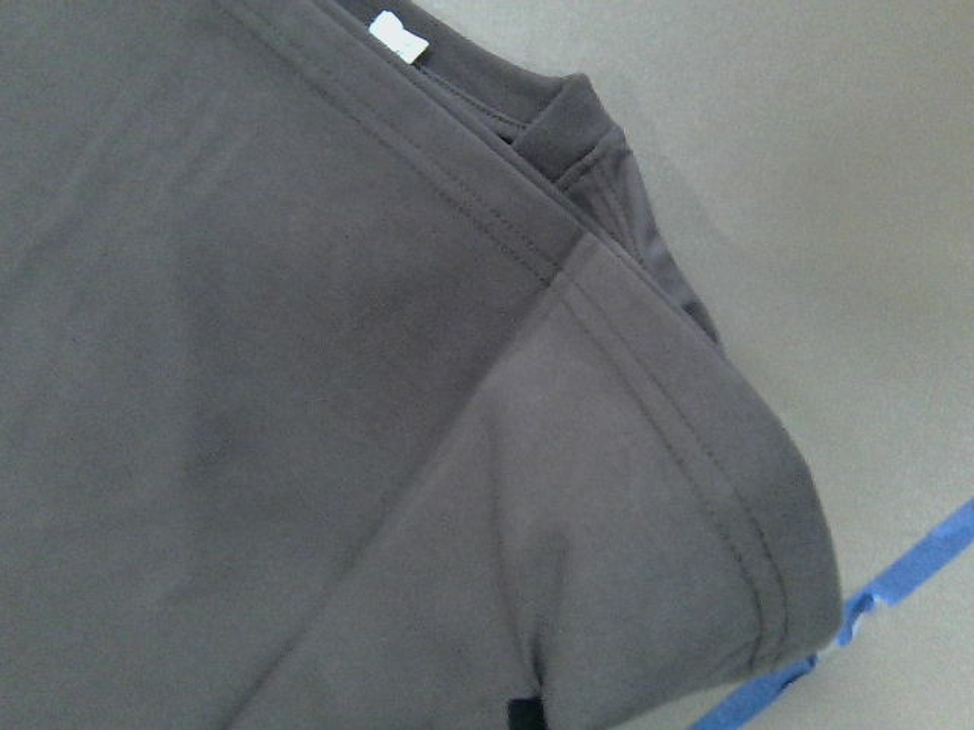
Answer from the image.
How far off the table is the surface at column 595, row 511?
It's 54 millimetres up.
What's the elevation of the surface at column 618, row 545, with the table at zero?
It's 58 millimetres up.
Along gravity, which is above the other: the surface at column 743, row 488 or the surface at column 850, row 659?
The surface at column 743, row 488 is higher.
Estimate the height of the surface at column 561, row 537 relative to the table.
It's 55 millimetres up.
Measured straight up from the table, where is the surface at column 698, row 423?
It's 47 millimetres up.
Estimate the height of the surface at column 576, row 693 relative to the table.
Its height is 67 millimetres.
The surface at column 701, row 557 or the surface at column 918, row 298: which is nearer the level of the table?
It's the surface at column 918, row 298.
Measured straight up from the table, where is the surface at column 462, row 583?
Its height is 20 millimetres.
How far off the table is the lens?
It's 220 millimetres up.
